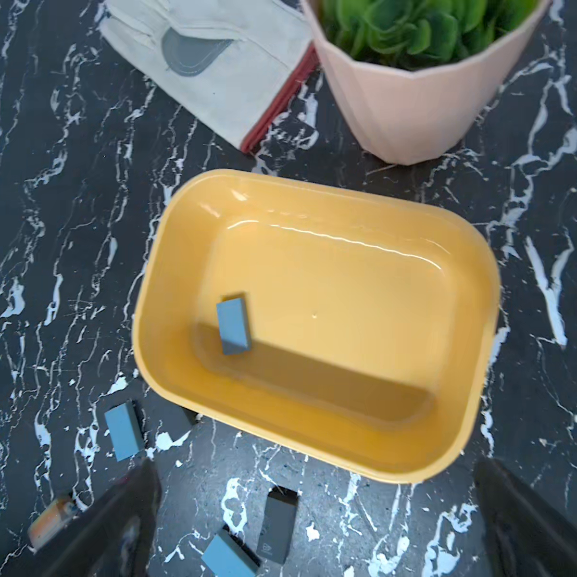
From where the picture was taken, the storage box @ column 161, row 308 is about 26.4 cm away.
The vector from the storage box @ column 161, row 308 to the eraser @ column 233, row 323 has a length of 5.8 cm.
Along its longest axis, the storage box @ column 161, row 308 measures 24.5 cm.
